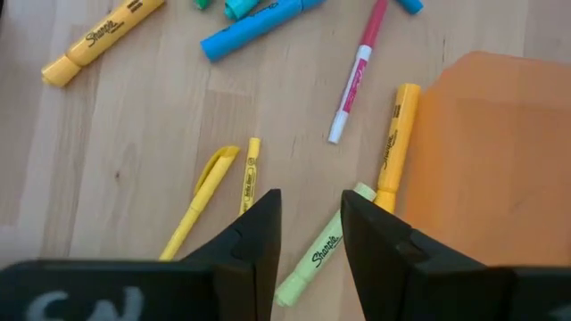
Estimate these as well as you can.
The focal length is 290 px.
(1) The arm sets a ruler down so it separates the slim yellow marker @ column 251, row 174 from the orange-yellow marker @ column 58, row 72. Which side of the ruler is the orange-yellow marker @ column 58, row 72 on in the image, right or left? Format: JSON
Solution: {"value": "left"}
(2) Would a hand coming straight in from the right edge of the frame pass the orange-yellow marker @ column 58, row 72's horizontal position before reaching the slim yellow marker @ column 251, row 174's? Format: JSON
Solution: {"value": "no"}
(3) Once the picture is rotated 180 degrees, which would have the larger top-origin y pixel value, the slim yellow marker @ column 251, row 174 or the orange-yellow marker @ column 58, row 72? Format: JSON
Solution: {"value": "the orange-yellow marker"}
